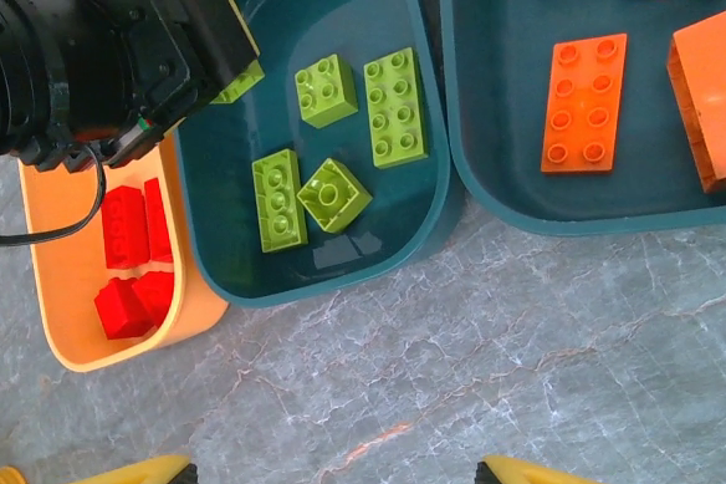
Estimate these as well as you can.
**Question:** The direction from the orange lego at column 583, row 105 to the green square brick at column 335, row 198 in the image: down or up? Return JSON.
**Answer:** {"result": "down"}

**Question:** Based on the image, should the gripper go left or right to retreat from the orange lego at column 583, row 105? Return JSON.
**Answer:** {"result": "left"}

**Question:** If the robot picked up the green square brick at column 335, row 198, would it need to carry it left or right to reach the orange lego at column 583, row 105? Return JSON.
**Answer:** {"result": "right"}

